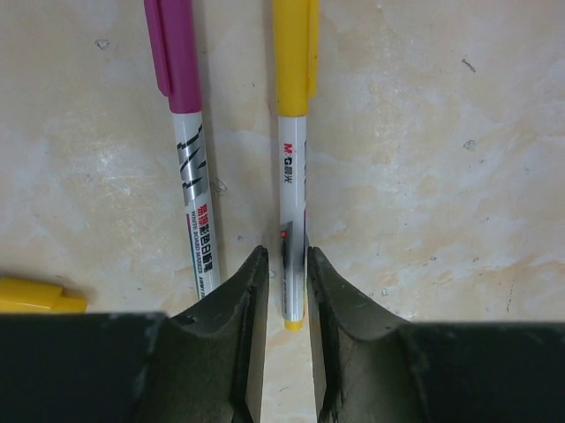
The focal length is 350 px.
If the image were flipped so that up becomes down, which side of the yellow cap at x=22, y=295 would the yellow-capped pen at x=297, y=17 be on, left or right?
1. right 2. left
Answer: 1. right
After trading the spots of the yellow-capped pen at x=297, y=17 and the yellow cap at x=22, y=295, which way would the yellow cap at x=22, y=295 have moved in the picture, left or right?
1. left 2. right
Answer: 2. right
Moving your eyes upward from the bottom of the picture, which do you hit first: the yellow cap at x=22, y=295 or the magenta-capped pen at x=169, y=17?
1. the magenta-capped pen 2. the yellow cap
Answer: 2. the yellow cap
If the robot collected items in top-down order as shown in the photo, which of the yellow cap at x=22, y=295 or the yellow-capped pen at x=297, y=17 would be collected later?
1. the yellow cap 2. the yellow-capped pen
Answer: 1. the yellow cap
